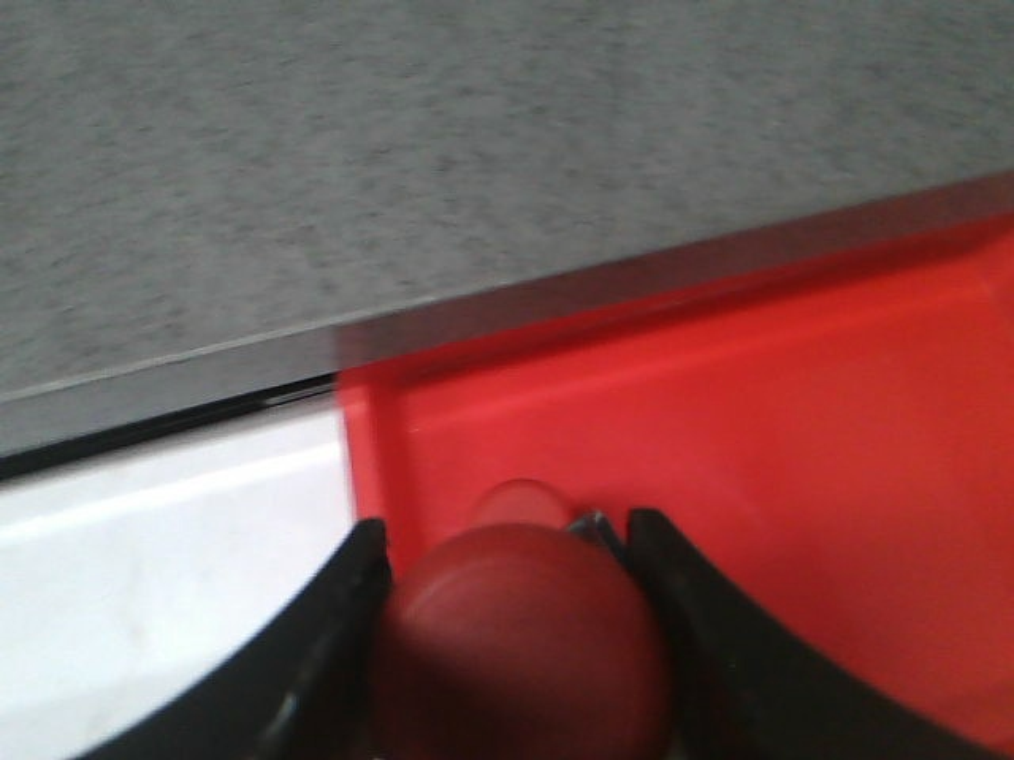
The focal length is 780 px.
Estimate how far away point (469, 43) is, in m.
0.344
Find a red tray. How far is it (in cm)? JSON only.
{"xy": [792, 459], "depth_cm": 35.3}
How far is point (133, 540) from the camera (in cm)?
36.0
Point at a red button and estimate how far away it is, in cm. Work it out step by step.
Position in the image: (523, 642)
Opposite edges: (384, 620), (656, 620)
Size in the image = 656 − 384 = 272 px
Actual size ≈ 3.2 cm
Depth = focal length × actual size / size in the image = 780 × 3.2 / 272 = 9.2 cm
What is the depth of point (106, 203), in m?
0.320
